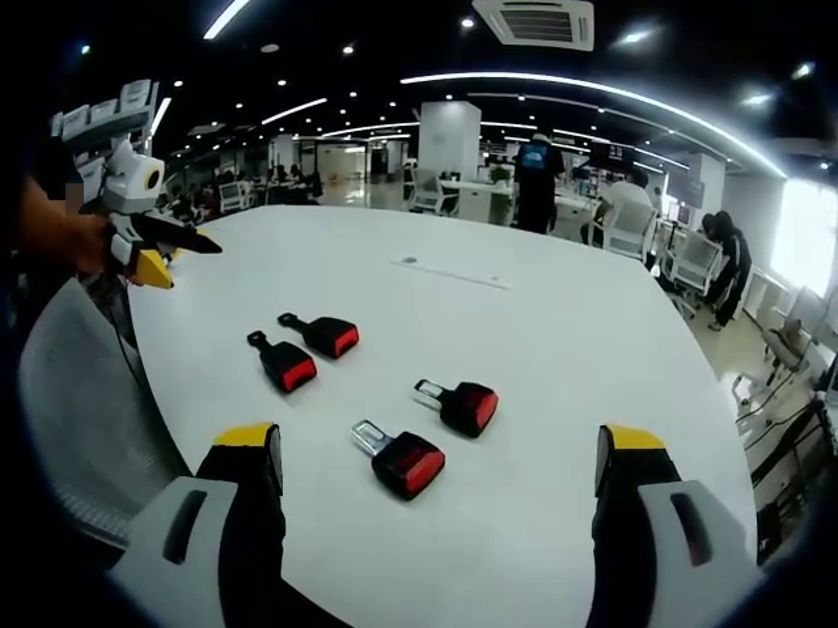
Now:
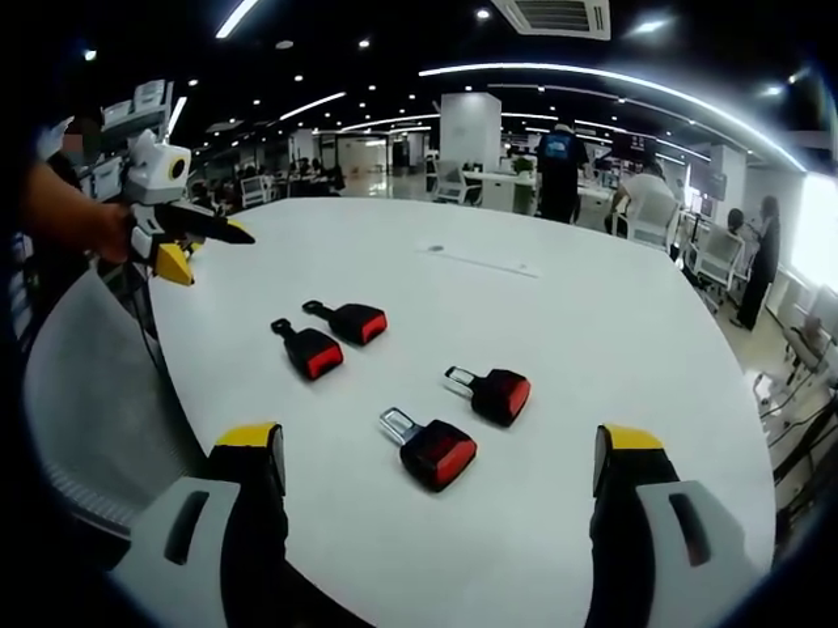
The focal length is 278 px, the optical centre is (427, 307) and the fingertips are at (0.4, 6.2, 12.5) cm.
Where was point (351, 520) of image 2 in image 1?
[328, 527]
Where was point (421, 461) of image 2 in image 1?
[392, 471]
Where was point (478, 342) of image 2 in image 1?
[450, 352]
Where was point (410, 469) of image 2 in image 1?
[382, 478]
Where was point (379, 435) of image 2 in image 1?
[351, 446]
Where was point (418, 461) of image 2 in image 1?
[389, 471]
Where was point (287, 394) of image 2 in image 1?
[262, 406]
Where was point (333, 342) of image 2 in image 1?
[306, 355]
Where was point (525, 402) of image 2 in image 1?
[493, 414]
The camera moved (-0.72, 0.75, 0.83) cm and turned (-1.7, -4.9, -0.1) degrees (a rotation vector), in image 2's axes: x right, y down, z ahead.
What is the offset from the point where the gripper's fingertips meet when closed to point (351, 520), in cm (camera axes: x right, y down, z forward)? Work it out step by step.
Same point in image 1: (328, 527)
Lens distortion: too large to triangulate
Estimated depth ~ 16.3 cm
Right of the camera ~ -5.9 cm
Down from the camera ~ 16.6 cm
From the fingertips = (right, down, depth) - fingertips = (-5.9, 16.6, 16.3) - (0.4, 6.2, 12.5) = (-6.3, 10.4, 3.8) cm
Would the fingertips close on that exact spot? no
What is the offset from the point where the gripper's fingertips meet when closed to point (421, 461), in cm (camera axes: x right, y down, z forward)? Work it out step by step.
Same point in image 1: (392, 471)
Lens distortion: too large to triangulate
Estimated depth ~ 19.0 cm
Right of the camera ~ -0.5 cm
Down from the camera ~ 11.9 cm
From the fingertips = (right, down, depth) - fingertips = (-0.5, 11.9, 19.0) - (0.4, 6.2, 12.5) = (-0.9, 5.7, 6.5) cm
Would the fingertips close on that exact spot? no
